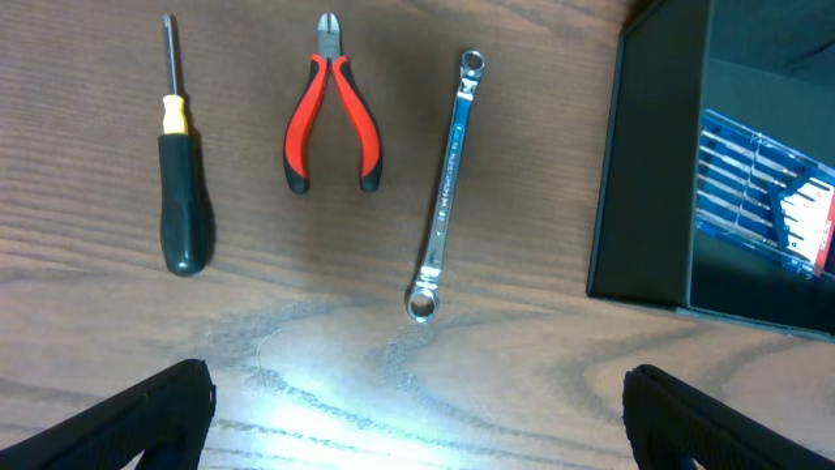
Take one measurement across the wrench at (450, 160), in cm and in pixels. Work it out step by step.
Physical span ≈ 16.8 cm
Edge pixels: (419, 322), (472, 50)
Span in pixels = √((472 − 419)² + (322 − 50)²) = 277 px
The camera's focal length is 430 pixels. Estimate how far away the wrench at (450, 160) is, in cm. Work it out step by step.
Distance = focal length × physical span ÷ span in pixels = 430 × 16.8 ÷ 277 = 26.1 cm
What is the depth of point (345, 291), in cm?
24.5
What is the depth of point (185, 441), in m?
0.085
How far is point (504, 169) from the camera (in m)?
0.265
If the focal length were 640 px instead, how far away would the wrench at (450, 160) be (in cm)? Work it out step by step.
Distance = focal length × physical span ÷ span in pixels = 640 × 16.8 ÷ 277 = 38.8 cm
